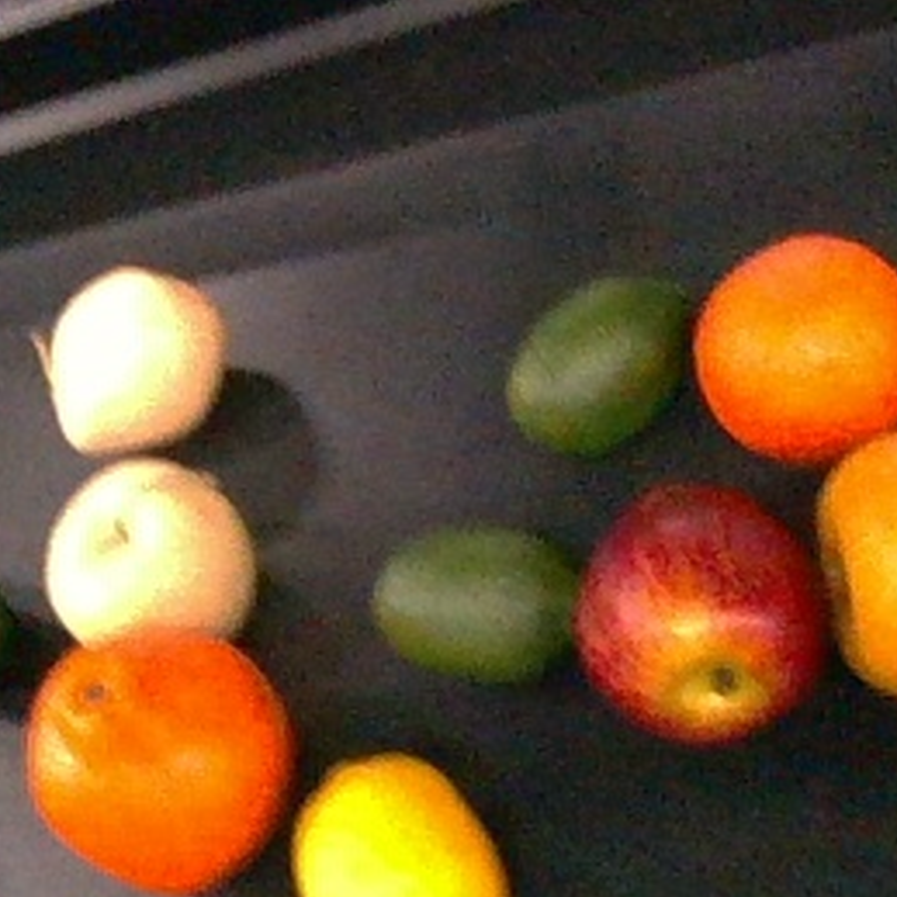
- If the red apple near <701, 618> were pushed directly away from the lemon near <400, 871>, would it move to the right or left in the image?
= right
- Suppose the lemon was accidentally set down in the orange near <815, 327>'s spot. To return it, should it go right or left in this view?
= left
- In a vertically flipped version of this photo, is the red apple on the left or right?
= right
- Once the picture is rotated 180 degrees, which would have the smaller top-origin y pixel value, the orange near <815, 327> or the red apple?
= the red apple
